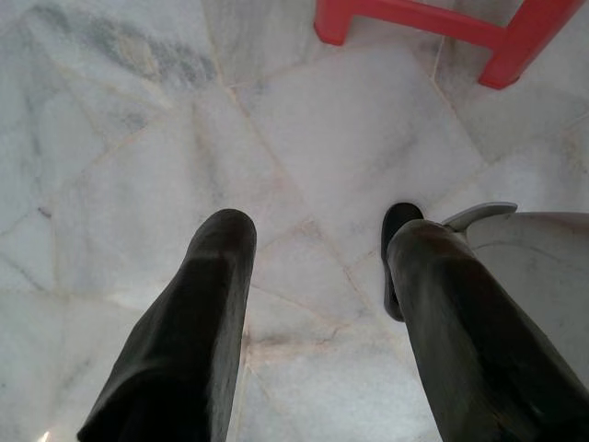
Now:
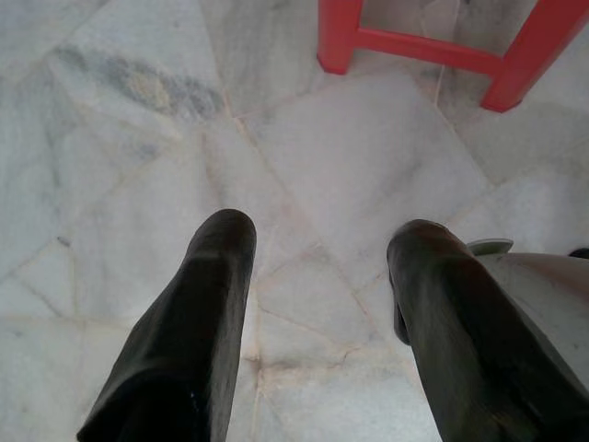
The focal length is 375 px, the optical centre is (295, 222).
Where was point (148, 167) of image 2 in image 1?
[135, 136]
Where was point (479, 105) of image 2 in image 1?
[477, 81]
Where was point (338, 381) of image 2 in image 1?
[327, 357]
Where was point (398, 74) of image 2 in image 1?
[396, 47]
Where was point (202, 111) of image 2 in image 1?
[192, 79]
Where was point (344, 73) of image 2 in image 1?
[341, 44]
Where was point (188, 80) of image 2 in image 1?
[178, 46]
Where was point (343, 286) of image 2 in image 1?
[335, 262]
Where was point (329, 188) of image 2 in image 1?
[323, 162]
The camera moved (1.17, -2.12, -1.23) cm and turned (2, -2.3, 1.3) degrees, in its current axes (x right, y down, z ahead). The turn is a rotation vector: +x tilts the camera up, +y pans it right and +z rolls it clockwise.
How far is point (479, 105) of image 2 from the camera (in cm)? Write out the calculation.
In image 1: (477, 81)
Lens distortion: small
Without the rotation = (477, 81) rotated by (-2, 2.3, -1.3) degrees = (490, 89)
Disparity in y = 89 - 105 = -16 px
Pixels from centre = 89 - 222 = -133 px
Depth = (focal length * move down - pixels from centre * move ahead) / disparity = (375 * (-2.12) - (-133) * (-1.23)) / (-16) = (-795 - 163.59) / (-16) = -958.59 / (-16) = 59.9 cm
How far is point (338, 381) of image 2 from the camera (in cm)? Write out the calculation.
In image 1: (327, 357)
Lens distortion: small
Without the rotation = (327, 357) rotated by (-2, 2.3, -1.3) degrees = (346, 372)
Disparity in y = 372 - 381 = -9 px, too small to triangulate
Depth: about 64.7 cm
